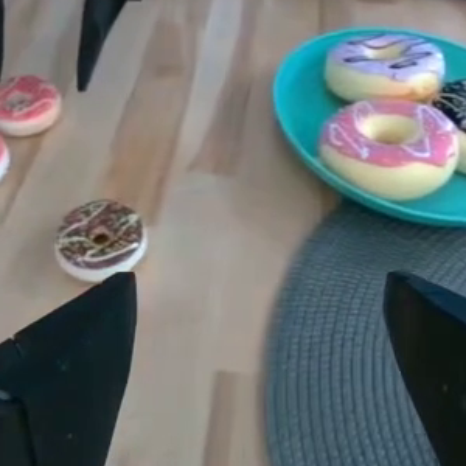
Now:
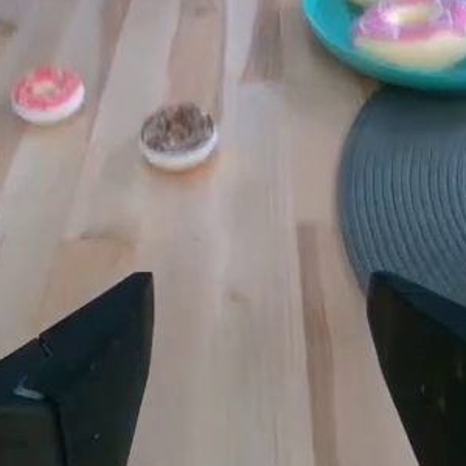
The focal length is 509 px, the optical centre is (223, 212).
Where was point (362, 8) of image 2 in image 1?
[338, 102]
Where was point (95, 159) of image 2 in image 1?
[3, 251]
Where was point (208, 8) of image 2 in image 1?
[174, 67]
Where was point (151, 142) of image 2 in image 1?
[65, 247]
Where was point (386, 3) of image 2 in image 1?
[362, 107]
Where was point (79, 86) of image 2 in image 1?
[3, 155]
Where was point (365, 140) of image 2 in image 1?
[313, 270]
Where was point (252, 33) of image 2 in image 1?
[215, 108]
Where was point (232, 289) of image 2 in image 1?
[122, 457]
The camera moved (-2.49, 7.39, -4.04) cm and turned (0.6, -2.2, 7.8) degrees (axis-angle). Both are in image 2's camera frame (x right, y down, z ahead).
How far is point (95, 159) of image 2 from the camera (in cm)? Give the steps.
Same point in image 1: (3, 251)
Lens distortion: small
With the camera's turn undone = (3, 251) rotated by (-0.6, 2.2, -7.8) degrees = (33, 283)
Disparity in y = 283 - 159 = 124 px
Pixels from centre = 283 - 212 = 71 px
Depth = (focal length × move down - pixels from centre × move ahead) / disparity = (509 × 7.39 - 71 × (-4.04)) / 124 = (3761.51 - (-286.84)) / 124 = 4048.35 / 124 = 32.6 cm
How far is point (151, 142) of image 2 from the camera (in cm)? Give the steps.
Same point in image 1: (65, 247)
Lens distortion: small
With the camera's turn undone = (65, 247) rotated by (-0.6, 2.2, -7.8) degrees = (92, 272)
Disparity in y = 272 - 142 = 130 px
Pixels from centre = 272 - 212 = 60 px
Depth = (focal length × move down - pixels from centre × move ahead) / disparity = (509 × 7.39 - 60 × (-4.04)) / 130 = (3761.51 - (-242.4)) / 130 = 4003.91 / 130 = 30.8 cm
